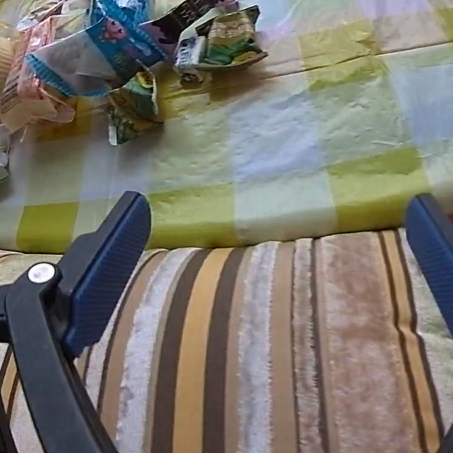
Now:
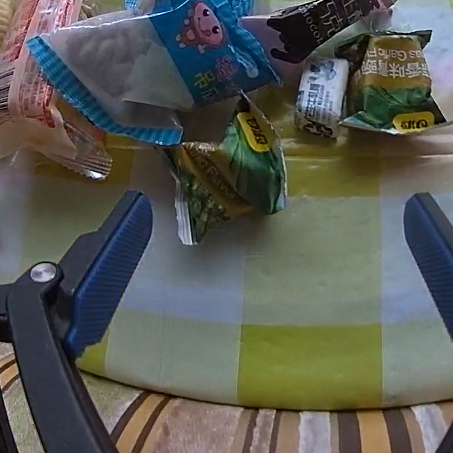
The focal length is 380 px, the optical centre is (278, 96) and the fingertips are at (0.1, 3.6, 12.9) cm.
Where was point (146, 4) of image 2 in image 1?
[87, 28]
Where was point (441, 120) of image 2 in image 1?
[264, 55]
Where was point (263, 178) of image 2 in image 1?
[148, 99]
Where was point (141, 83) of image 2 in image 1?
[85, 65]
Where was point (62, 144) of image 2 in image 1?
[49, 111]
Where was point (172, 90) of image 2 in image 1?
[101, 66]
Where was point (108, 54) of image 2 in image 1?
[68, 55]
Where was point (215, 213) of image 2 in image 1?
[127, 126]
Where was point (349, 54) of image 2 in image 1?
[206, 32]
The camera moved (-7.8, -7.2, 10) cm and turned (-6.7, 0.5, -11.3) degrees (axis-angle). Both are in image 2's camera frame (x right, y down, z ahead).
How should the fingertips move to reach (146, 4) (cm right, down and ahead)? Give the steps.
Match in image 1: (87, 28)
Lens distortion: too large to triangulate
Depth ~ 16.0 cm
Right of the camera ~ -6.0 cm
Down from the camera ~ -4.1 cm
From the fingertips = (right, down, depth) - fingertips = (-6.0, -4.1, 16.0) - (0.1, 3.6, 12.9) = (-6.1, -7.7, 3.1) cm
Between the fingers? no
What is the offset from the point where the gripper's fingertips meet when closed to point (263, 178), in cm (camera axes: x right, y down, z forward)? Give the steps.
Match in image 1: (148, 99)
Lens distortion: small
With the camera's turn undone = (148, 99) rotated by (6.7, -0.5, 11.3) degrees = (149, 28)
Disparity in y = 28 - 178 = -150 px
Pixels from centre = 28 - 96 = -68 px
Depth = (focal length * move down - pixels from centre * move ahead) / disparity = (380 * (-7.2) - (-68) * 10) / (-150) = (-2736 - (-680)) / (-150) = -2056 / (-150) = 13.7 cm
Right of the camera = (x - centre x) * depth / focal length = (263 - 278) * 13.7 / 380 = -0.5 cm
Down from the camera = (y - centre y) * depth / focal length = (178 - 96) * 13.7 / 380 = 3.0 cm
From the fingertips = (right, down, depth) - fingertips = (-0.5, 3.0, 13.7) - (0.1, 3.6, 12.9) = (-0.6, -0.6, 0.8) cm
Between the fingers? maybe
